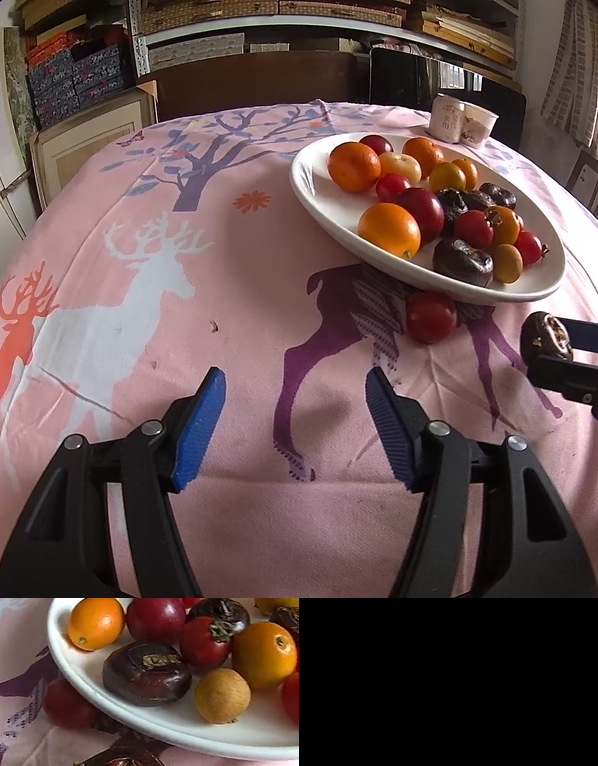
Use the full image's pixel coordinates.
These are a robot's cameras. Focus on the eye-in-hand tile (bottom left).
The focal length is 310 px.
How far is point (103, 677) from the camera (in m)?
0.167
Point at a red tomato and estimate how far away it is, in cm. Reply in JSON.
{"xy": [67, 704], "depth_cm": 16.6}
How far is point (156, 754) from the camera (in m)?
0.160
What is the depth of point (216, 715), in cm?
14.4
